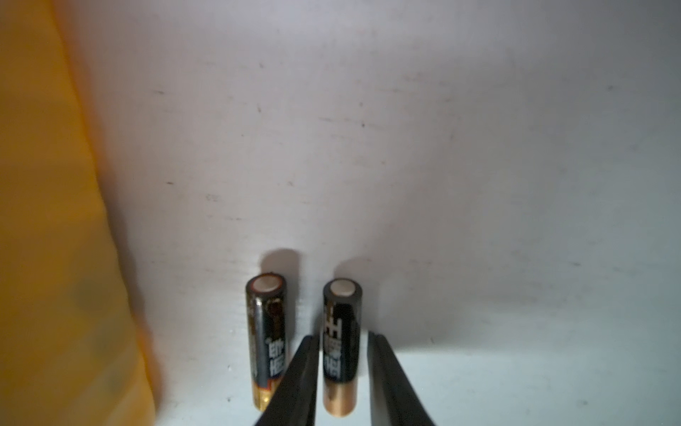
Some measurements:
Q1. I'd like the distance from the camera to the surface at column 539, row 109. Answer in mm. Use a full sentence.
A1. The range from the camera to the surface at column 539, row 109 is 70 mm.

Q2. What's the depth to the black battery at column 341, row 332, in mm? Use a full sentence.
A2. The black battery at column 341, row 332 lies at roughly 80 mm from the camera.

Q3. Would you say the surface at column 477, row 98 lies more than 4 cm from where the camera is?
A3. yes

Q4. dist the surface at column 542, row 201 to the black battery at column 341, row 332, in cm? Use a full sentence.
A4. Taking depth into account, the surface at column 542, row 201 and the black battery at column 341, row 332 are 7.7 cm apart.

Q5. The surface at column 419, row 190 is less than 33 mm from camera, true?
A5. no

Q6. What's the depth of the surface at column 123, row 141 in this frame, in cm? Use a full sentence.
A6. The distance between the lens and the surface at column 123, row 141 is 7.6 cm.

